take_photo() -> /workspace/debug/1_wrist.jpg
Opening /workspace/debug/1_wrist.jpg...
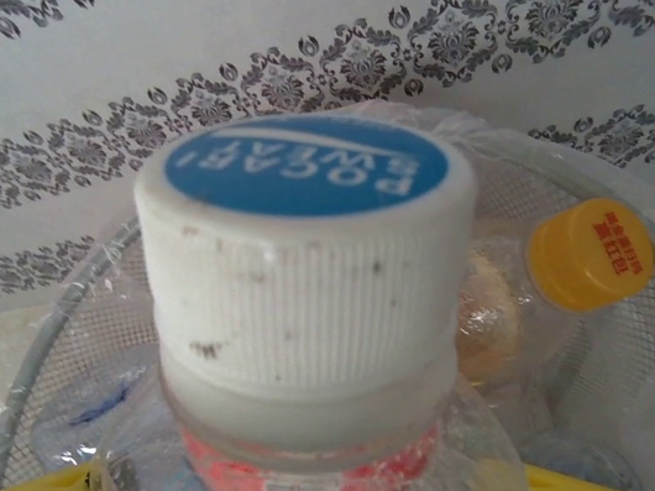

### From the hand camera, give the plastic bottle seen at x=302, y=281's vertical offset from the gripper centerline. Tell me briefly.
Nudge it 2.0 inches up.

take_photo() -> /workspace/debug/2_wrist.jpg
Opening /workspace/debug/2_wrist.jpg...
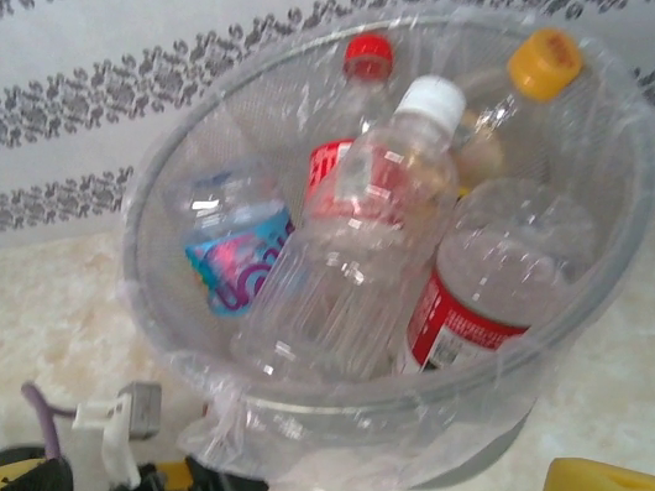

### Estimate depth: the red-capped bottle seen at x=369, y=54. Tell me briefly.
11.9 inches from the camera.

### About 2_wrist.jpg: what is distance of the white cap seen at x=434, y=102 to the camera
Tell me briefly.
Roughly 9.1 inches.

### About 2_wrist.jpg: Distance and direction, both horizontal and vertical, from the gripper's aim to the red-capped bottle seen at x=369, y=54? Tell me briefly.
It needs 1.7 inches to the right and 3.1 inches up.

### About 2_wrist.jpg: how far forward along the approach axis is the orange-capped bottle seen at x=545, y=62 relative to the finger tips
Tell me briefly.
7.4 inches ahead.

